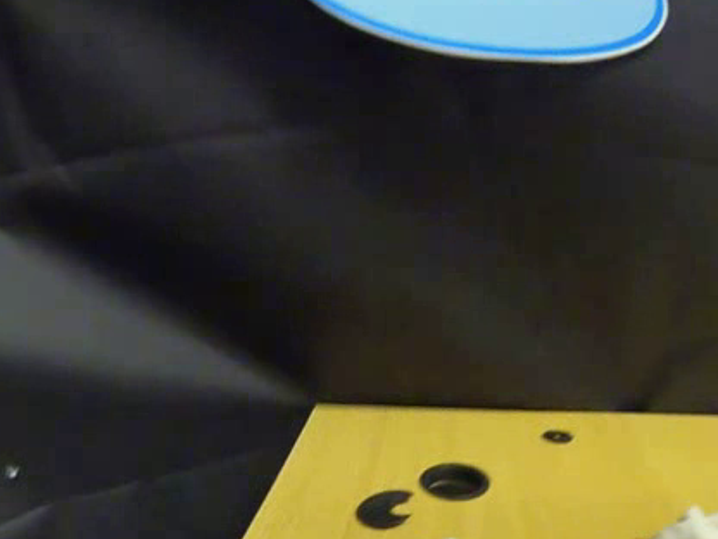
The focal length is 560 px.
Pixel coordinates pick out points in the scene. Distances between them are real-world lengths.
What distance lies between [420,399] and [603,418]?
0.19 metres

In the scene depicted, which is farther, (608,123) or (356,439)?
(356,439)

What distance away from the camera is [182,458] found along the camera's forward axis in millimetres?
483

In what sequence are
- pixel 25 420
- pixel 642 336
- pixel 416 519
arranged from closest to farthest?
pixel 416 519
pixel 25 420
pixel 642 336

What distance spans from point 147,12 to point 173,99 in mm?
88

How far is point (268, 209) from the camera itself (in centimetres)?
44.1

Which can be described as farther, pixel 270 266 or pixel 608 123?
pixel 270 266

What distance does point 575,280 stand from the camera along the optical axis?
17.66 inches

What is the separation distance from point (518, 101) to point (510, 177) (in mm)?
68

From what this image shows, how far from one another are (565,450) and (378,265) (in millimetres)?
242

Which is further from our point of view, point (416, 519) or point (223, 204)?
point (223, 204)

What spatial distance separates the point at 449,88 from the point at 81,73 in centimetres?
28.2

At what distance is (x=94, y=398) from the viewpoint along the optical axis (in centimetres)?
44.2

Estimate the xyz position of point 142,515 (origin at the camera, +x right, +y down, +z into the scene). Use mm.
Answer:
(-203, 267, 451)

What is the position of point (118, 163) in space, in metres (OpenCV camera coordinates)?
(-0.187, -0.108, 0.420)

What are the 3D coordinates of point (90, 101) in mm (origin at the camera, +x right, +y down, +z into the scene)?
(-201, -171, 402)

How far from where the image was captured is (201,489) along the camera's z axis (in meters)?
0.48

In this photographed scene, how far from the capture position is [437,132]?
1.340ft

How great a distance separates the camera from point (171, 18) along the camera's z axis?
378 millimetres

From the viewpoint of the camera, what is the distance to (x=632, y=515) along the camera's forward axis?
344 millimetres

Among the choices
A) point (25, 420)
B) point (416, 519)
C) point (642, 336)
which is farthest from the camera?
point (642, 336)

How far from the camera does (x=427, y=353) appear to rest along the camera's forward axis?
0.50 metres

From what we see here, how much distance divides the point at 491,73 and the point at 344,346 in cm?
29.9
